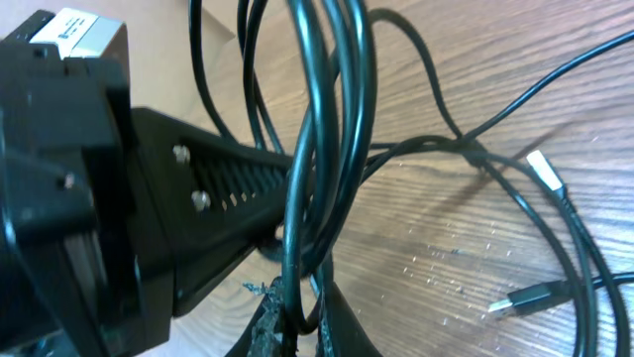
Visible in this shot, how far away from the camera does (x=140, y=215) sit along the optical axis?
8.9 centimetres

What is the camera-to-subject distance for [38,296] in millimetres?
75

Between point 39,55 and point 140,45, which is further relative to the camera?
point 140,45

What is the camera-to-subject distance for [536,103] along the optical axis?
0.23 meters

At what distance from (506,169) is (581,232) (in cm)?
6.0

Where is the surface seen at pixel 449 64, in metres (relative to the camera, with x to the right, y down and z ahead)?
(0.128, -0.106, 0.303)

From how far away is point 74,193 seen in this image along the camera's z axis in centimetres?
6.2

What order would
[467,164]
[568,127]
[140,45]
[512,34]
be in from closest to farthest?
[568,127], [467,164], [512,34], [140,45]

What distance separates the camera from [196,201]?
0.338 ft

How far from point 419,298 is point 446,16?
0.28m

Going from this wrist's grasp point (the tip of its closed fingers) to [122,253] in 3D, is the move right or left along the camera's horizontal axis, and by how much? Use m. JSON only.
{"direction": "left", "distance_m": 0.051}

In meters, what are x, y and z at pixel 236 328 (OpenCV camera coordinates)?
(-0.086, 0.167, 0.352)

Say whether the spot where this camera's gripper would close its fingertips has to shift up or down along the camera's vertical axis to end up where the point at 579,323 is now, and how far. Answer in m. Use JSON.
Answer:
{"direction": "down", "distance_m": 0.042}

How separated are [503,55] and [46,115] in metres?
0.31

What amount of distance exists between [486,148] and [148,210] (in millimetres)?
236

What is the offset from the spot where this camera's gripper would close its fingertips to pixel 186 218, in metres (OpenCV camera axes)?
(-0.038, -0.022, 0.001)

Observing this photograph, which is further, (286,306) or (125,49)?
(125,49)

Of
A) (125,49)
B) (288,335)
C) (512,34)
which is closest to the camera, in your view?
(288,335)

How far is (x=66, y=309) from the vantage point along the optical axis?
7.7cm

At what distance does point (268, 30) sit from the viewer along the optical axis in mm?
691

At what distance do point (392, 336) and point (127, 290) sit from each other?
197mm

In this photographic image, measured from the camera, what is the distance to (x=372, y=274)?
264 millimetres

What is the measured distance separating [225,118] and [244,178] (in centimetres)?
54.9

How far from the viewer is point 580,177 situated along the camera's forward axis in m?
0.19

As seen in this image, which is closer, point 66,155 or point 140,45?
point 66,155

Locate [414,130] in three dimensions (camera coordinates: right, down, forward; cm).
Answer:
(9.3, -4.3, 29.8)

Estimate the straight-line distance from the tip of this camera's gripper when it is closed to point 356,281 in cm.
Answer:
18.8
